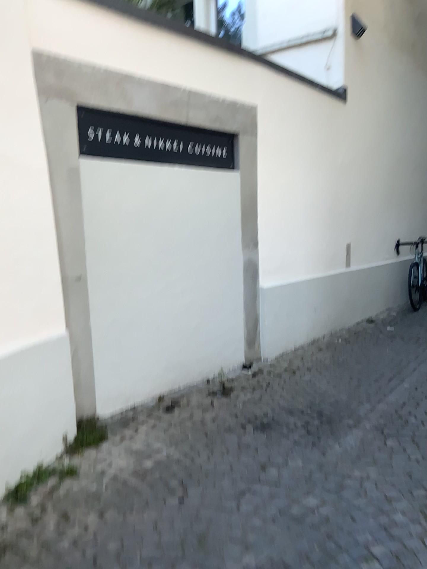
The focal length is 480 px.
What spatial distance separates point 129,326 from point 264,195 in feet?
5.61

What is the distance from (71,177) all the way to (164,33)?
124cm

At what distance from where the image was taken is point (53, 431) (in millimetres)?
2455

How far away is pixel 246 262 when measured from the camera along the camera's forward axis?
3.94 meters

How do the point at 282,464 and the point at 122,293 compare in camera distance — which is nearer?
the point at 282,464

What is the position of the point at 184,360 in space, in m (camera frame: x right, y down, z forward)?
(-0.20, 0.60, 3.48)

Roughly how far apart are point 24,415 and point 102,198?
4.32 feet

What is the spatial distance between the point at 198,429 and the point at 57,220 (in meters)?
1.41

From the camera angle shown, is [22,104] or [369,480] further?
[22,104]

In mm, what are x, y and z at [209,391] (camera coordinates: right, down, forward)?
(-24, 770, 3238)

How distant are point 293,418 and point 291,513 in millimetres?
966

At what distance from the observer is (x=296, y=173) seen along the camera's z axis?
445 centimetres

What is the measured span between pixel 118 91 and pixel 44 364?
1.68m

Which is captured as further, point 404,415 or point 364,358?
point 364,358

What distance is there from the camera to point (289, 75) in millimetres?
4301

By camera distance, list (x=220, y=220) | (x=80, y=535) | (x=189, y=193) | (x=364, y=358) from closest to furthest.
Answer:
(x=80, y=535)
(x=189, y=193)
(x=220, y=220)
(x=364, y=358)

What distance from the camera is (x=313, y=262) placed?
4812mm

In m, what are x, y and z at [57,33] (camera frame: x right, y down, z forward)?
(-0.83, -1.32, 2.56)

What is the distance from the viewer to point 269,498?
6.81 feet

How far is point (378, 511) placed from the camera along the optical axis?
1957 millimetres

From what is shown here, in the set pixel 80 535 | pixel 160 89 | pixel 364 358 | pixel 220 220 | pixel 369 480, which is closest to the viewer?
pixel 80 535

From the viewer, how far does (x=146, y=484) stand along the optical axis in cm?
217

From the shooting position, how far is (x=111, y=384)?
9.82ft
